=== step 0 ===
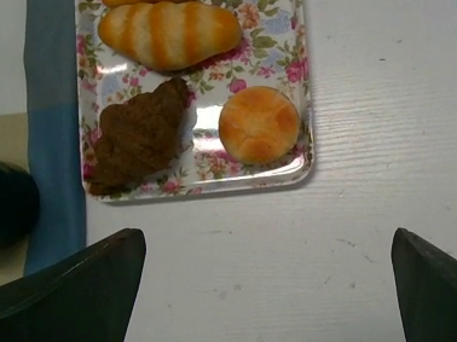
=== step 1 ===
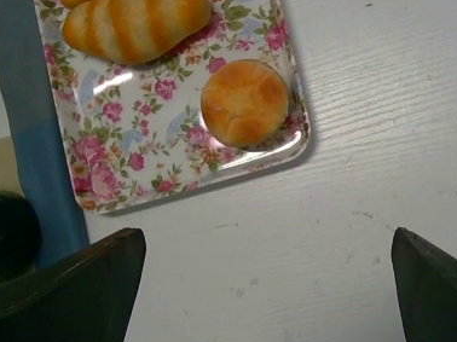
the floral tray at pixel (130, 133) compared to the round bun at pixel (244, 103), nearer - the round bun
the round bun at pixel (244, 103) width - 0.068 m
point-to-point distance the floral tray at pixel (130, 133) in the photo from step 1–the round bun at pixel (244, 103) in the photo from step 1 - 0.124 m
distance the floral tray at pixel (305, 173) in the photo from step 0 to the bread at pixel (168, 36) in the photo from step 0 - 0.165 m
